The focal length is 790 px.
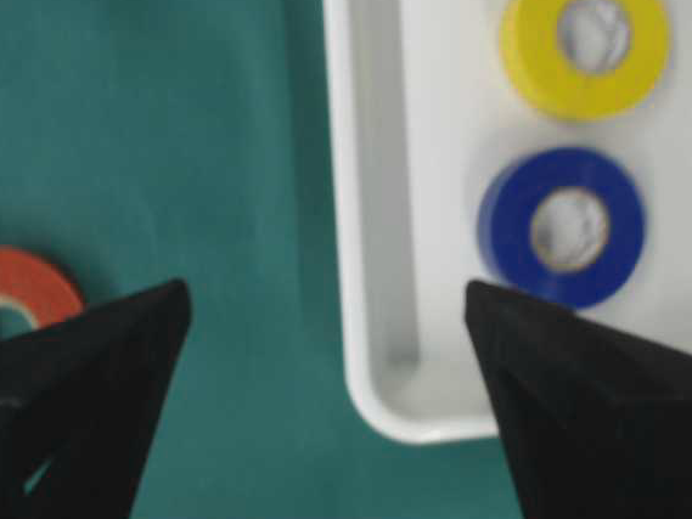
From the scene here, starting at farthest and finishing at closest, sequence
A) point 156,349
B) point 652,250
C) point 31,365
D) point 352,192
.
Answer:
point 652,250 > point 352,192 > point 156,349 > point 31,365

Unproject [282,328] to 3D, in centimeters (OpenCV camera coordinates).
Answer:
(-2.8, 3.1, 35.3)

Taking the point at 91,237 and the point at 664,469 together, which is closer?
the point at 664,469

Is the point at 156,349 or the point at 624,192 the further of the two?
the point at 624,192

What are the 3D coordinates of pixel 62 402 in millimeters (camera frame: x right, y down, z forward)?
(-36, 18, 98)

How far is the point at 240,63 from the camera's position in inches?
13.47

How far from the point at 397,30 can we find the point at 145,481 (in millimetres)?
229

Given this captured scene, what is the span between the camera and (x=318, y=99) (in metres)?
0.350

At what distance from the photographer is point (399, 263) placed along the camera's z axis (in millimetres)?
361

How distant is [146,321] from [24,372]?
0.030m

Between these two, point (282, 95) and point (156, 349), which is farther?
point (282, 95)

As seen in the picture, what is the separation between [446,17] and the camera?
1.170 ft

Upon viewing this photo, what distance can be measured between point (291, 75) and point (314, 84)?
0.011 metres

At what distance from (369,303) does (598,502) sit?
0.210 metres

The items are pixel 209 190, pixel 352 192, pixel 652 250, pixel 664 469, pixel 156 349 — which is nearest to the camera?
pixel 664 469

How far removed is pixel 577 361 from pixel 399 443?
27.3 centimetres

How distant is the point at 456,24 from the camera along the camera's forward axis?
358mm

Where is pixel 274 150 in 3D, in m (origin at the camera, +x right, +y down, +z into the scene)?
(-0.032, -0.048, 0.348)

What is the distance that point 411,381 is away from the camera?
356 millimetres

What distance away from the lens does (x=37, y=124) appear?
0.328m

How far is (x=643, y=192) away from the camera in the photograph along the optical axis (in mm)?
382

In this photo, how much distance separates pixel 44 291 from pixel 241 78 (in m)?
0.122

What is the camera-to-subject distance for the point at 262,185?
1.141ft
